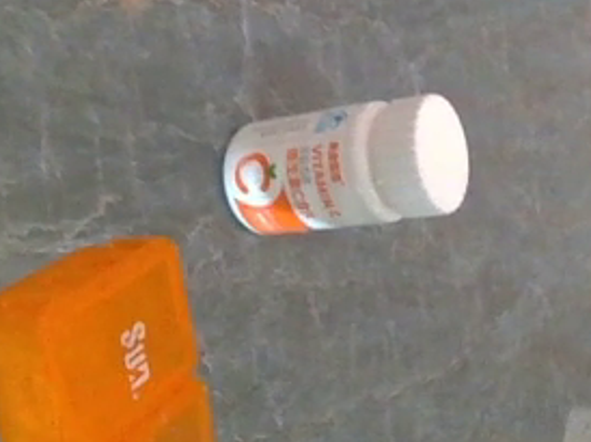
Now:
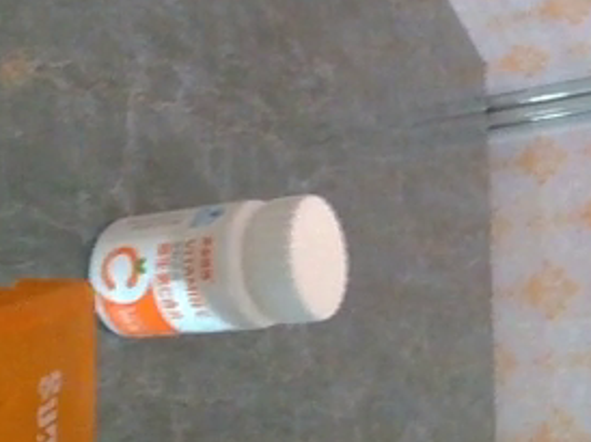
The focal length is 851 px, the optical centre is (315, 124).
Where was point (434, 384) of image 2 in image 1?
[548, 244]
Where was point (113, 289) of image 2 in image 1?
[247, 194]
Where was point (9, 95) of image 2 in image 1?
[133, 20]
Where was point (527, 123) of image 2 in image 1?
out of view
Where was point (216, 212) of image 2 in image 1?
[339, 116]
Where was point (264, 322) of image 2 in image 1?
[392, 217]
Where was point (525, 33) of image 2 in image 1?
out of view
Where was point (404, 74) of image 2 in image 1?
out of view
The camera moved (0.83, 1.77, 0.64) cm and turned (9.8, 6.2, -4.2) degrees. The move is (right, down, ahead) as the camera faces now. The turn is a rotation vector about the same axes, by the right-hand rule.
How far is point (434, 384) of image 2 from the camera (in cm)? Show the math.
In image 1: (548, 244)
Lens distortion: small
With the camera's turn undone = (548, 244) rotated by (-9.8, -6.2, 4.2) degrees = (444, 407)
Shift in y = 407 - 384 = 23 px
Pixels from centre = 407 - 124 = 283 px
Depth = (focal length * move down - pixels from centre * move ahead) / shift = (851 * 1.77 - 283 * 0.64) / 23 = (1506.27 - 181.12) / 23 = 1325.15 / 23 = 57.6 cm
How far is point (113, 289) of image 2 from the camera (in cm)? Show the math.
In image 1: (247, 194)
Lens distortion: small
With the camera's turn undone = (247, 194) rotated by (-9.8, -6.2, 4.2) degrees = (139, 337)
Shift in y = 337 - 289 = 48 px
Pixels from centre = 337 - 124 = 213 px
Depth = (focal length * move down - pixels from centre * move ahead) / shift = (851 * 1.77 - 213 * 0.64) / 48 = (1506.27 - 136.32) / 48 = 1369.95 / 48 = 28.5 cm
